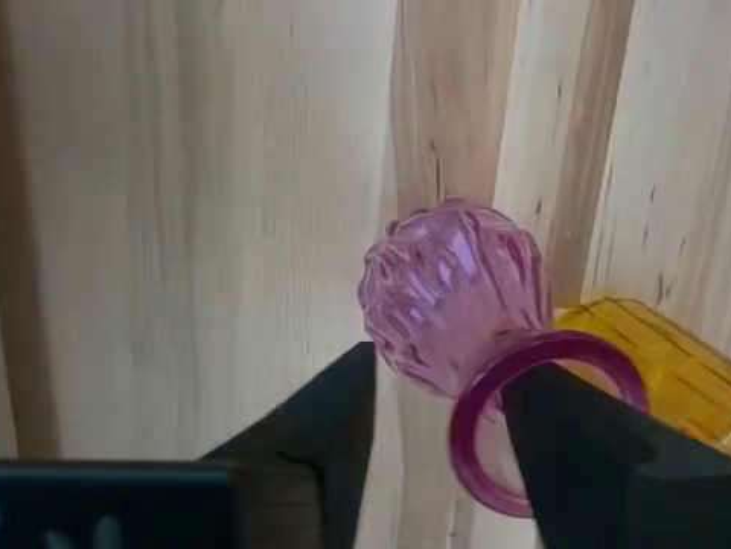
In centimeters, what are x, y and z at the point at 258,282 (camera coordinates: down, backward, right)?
(0.3, -18.7, -4.0)

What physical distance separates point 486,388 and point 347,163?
0.11 metres

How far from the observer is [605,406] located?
0.07m

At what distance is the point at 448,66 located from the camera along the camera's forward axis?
0.575ft

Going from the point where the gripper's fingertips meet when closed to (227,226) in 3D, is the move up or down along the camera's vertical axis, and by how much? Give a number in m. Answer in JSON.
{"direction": "up", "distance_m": 0.037}

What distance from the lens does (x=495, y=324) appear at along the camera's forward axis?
0.12 metres

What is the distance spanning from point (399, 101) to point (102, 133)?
3.98 inches

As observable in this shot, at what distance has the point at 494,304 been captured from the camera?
0.12 metres

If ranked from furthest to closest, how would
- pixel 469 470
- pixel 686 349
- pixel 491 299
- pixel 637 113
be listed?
pixel 637 113 → pixel 686 349 → pixel 491 299 → pixel 469 470

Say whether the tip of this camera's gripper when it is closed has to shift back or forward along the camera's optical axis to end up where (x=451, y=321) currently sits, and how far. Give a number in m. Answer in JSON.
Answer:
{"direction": "forward", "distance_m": 0.019}

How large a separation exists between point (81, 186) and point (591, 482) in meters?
0.18

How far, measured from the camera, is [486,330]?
0.12 m

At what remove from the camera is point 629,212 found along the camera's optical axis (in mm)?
194

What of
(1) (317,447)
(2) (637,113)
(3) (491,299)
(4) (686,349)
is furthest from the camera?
(2) (637,113)

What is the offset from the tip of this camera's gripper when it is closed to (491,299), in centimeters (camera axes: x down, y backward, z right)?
(-1.4, -1.6, 1.4)

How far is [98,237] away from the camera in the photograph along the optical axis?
178 mm

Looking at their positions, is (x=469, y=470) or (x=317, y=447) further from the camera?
(x=469, y=470)

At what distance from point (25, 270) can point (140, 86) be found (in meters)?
0.08

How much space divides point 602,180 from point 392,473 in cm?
15.0

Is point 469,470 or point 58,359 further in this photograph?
point 58,359

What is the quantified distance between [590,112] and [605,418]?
0.15 m

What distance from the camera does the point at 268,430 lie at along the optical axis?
6.7cm

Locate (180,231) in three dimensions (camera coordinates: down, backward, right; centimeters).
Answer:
(-1.5, -18.0, -6.5)

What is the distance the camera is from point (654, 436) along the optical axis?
2.45 inches

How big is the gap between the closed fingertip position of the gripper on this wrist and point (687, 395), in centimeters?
9.0

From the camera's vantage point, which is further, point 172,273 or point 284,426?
point 172,273

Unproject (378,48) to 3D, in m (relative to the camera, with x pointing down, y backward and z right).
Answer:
(-0.079, -0.172, 0.005)
